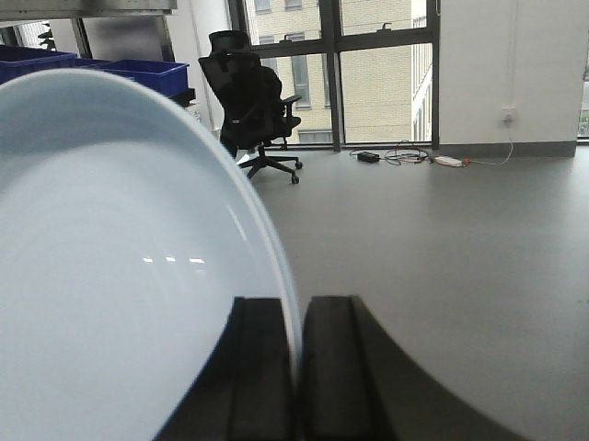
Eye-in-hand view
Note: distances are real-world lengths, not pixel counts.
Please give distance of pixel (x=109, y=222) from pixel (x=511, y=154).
3.57 meters
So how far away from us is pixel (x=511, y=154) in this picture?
3.33 meters
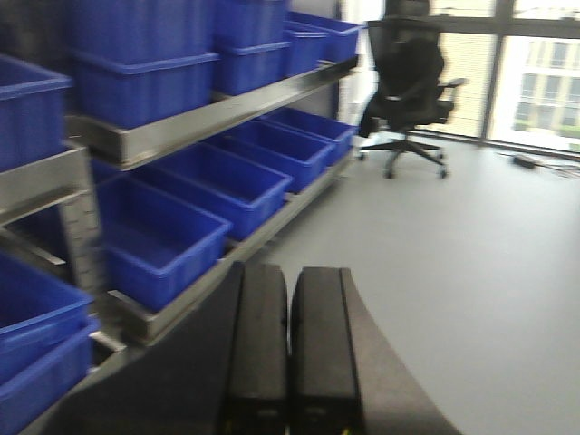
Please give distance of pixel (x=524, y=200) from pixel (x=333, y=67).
1.35 meters
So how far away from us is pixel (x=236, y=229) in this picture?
1.70 meters
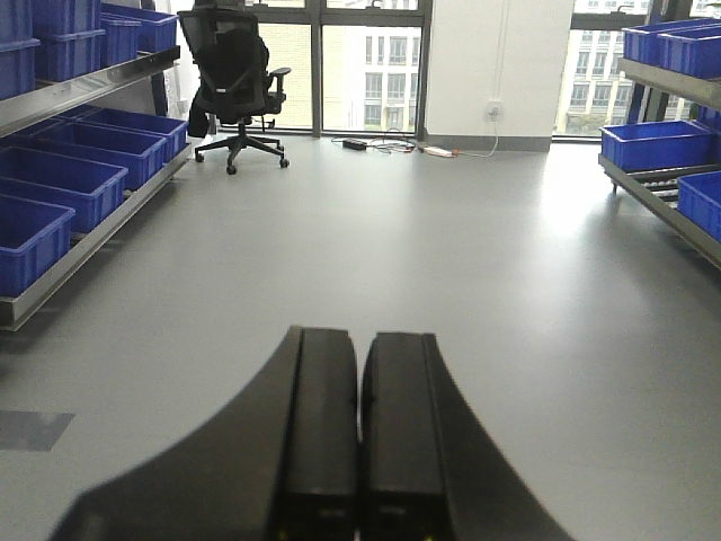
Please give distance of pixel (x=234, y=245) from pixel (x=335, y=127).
2.18 meters
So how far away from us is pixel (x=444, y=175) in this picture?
3.48 meters
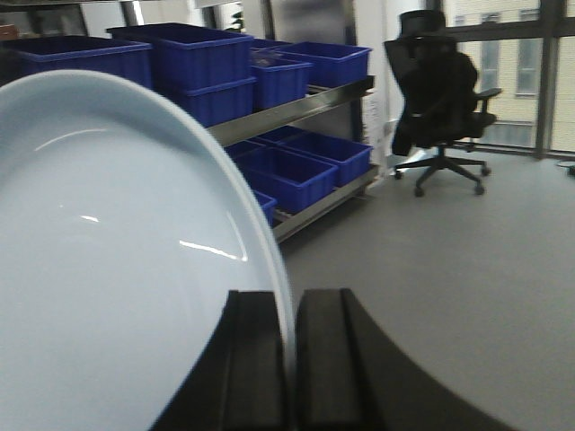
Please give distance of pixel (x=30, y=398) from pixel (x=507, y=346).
1.67 meters
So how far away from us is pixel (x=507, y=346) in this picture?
1.54 meters
